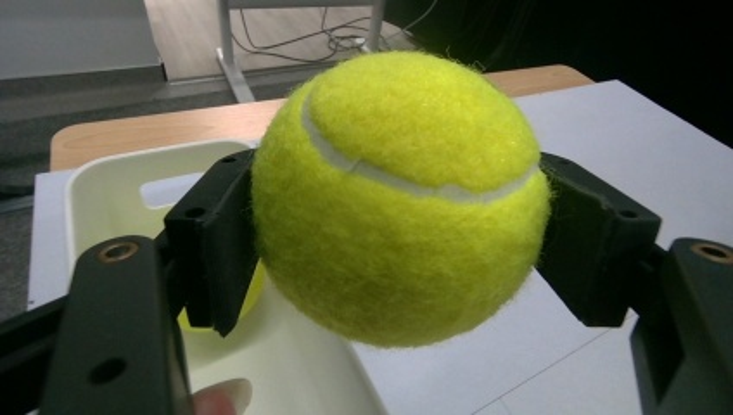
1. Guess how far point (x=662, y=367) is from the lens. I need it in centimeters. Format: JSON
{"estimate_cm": 6.8}
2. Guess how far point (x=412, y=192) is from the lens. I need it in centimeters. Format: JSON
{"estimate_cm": 6.7}
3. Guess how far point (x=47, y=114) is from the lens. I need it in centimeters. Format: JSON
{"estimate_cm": 140.5}
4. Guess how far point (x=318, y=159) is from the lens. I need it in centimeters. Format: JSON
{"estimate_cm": 7.1}
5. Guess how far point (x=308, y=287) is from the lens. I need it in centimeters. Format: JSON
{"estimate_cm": 7.9}
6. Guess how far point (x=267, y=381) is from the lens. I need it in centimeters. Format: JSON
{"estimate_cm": 22.4}
